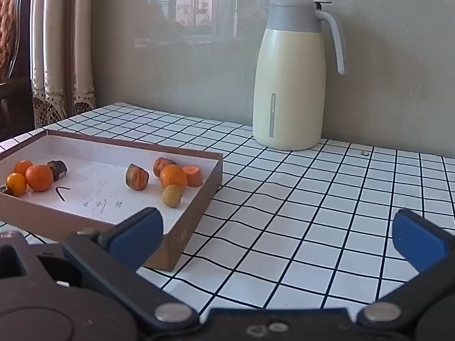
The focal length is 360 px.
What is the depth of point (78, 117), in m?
0.75
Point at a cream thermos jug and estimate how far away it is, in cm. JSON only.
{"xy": [290, 76], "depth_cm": 61.7}
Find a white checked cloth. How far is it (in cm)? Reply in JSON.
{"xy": [383, 209], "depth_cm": 46.9}
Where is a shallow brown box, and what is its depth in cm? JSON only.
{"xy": [188, 225], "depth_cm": 36.8}
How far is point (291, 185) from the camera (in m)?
0.53
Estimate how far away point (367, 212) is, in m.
0.46
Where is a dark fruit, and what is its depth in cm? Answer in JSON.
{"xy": [58, 168], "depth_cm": 45.9}
